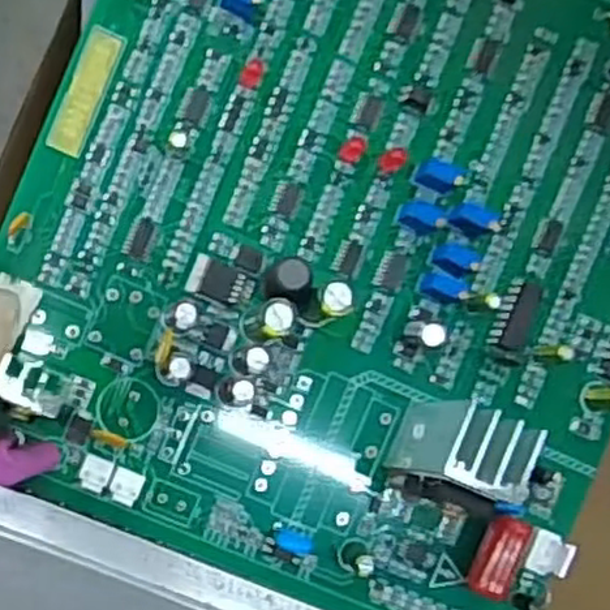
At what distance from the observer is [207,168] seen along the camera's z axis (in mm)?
241

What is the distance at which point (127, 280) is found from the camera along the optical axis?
23.3cm

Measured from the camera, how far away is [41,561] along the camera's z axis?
208 mm

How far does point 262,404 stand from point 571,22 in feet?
0.442

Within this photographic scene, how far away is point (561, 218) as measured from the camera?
0.871ft

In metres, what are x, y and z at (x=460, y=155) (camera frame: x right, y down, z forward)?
(0.040, -0.039, 0.260)

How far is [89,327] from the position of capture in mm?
228

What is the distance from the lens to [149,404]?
0.231 meters

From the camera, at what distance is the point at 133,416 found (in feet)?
0.752

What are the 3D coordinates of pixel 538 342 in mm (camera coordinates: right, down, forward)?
(63, 12, 262)

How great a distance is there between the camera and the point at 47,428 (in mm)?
223

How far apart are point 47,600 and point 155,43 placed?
0.487 ft

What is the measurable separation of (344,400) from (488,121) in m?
0.085

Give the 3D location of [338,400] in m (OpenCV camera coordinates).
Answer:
(0.008, 0.027, 0.245)

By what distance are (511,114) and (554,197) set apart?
26 mm

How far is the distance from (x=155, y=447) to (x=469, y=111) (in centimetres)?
12.5

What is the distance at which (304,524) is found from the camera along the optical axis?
23.9cm

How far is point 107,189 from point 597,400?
0.148 m
